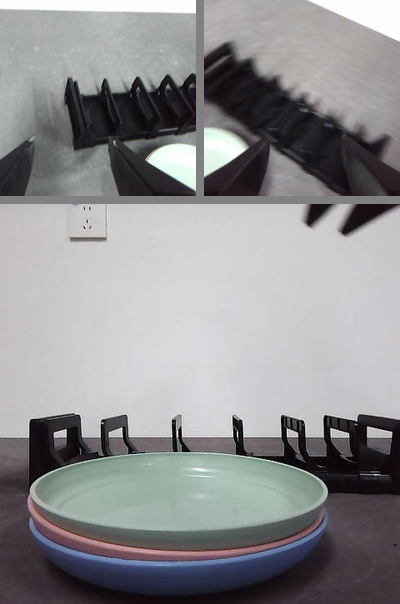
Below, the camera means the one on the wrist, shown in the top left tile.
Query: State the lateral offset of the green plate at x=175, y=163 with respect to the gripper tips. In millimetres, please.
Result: right: 199 millimetres
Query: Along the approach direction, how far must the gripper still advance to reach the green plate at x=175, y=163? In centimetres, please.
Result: ~18.9 centimetres
